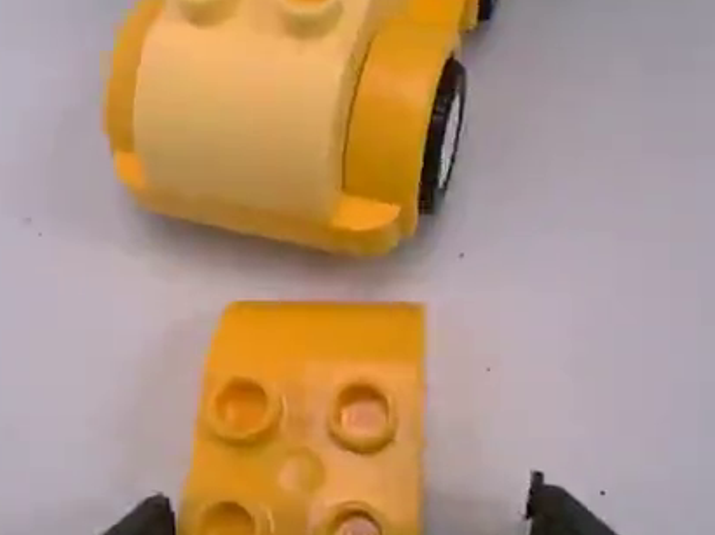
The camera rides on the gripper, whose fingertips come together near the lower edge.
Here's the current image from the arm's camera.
jaw alignment to the smaller orange-yellow block at (x=300, y=473): 1 centimeter to the left, then 1 centimeter up
measured depth of the smaller orange-yellow block at (x=300, y=473): 9 centimeters
